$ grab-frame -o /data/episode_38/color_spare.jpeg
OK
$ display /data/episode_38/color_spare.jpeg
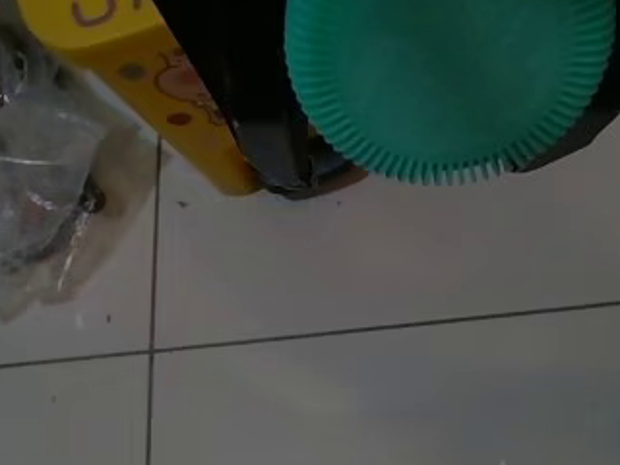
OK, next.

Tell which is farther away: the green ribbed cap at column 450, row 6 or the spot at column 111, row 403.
spot at column 111, row 403
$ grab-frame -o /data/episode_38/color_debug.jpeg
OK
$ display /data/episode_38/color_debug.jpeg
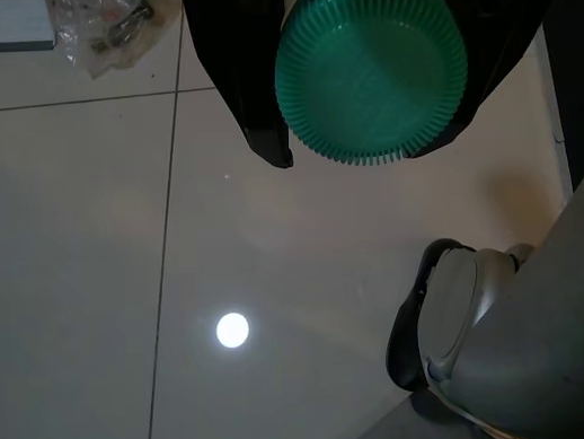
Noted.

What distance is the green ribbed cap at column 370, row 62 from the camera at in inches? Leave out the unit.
2.5
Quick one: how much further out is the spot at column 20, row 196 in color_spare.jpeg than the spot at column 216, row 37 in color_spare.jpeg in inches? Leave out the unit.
23.6
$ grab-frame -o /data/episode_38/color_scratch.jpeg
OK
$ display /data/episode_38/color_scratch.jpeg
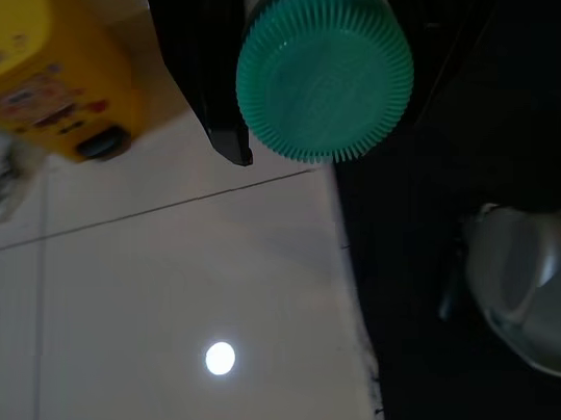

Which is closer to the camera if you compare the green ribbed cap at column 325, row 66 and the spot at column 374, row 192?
green ribbed cap at column 325, row 66
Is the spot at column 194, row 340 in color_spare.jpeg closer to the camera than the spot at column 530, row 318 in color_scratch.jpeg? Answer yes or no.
No.
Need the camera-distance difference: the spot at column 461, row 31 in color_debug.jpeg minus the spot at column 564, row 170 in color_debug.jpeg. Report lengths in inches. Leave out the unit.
-18.2
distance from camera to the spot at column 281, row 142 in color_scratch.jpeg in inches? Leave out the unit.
2.9
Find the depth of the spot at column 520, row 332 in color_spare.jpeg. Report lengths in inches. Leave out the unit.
22.0
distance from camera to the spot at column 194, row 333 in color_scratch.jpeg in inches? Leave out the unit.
22.3
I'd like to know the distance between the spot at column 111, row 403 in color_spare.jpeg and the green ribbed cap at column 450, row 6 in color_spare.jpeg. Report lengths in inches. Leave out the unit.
24.1
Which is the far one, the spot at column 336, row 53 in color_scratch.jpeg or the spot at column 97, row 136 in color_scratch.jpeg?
spot at column 97, row 136 in color_scratch.jpeg
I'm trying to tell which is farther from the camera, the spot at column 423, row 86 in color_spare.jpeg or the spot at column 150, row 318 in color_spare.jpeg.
spot at column 150, row 318 in color_spare.jpeg
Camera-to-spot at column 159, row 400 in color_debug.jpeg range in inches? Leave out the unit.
21.8
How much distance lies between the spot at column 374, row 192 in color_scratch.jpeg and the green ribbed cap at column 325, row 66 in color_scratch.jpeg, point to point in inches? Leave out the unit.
19.1
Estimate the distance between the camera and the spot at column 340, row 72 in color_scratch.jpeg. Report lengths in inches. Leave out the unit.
2.6
